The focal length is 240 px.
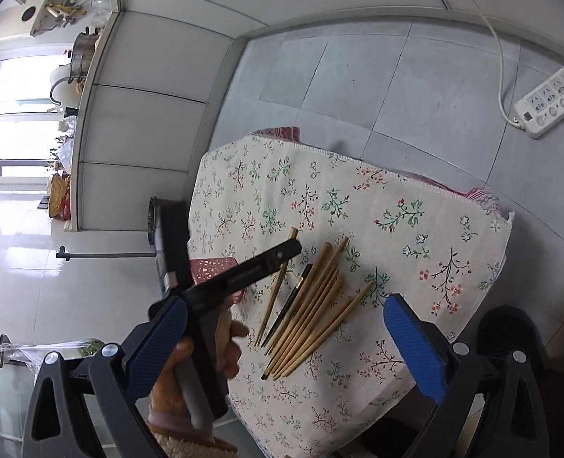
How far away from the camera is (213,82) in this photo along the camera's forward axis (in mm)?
1109

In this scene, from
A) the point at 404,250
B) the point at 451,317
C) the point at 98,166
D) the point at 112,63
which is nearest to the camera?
the point at 451,317

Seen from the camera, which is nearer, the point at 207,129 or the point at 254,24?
the point at 254,24

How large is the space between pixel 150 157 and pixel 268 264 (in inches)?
48.75

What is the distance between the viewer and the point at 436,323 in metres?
0.18

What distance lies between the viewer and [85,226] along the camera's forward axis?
3.535ft

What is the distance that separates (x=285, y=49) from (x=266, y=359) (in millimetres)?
1050

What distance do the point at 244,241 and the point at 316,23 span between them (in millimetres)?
848

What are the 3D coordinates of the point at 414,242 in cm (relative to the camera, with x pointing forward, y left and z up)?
(20.9, -12.7, -1.3)

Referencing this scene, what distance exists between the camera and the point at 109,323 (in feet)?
2.35

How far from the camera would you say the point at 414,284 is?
0.677 feet

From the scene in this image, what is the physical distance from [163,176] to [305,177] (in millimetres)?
1175

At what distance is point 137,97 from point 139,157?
1.073 feet

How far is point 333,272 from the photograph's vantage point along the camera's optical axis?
29.1cm

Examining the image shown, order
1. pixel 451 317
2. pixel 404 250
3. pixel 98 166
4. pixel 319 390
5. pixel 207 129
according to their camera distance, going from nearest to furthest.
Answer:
pixel 451 317, pixel 404 250, pixel 319 390, pixel 98 166, pixel 207 129

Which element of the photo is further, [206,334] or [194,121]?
[194,121]

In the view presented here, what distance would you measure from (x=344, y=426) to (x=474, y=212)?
31.4cm

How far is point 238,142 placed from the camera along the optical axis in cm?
54.1

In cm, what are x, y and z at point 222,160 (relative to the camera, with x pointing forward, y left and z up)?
(53.9, 13.9, 16.0)

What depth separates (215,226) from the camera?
53.2 cm

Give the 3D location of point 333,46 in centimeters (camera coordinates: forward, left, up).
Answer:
(61.0, -16.3, 59.1)

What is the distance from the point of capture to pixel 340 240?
0.28m
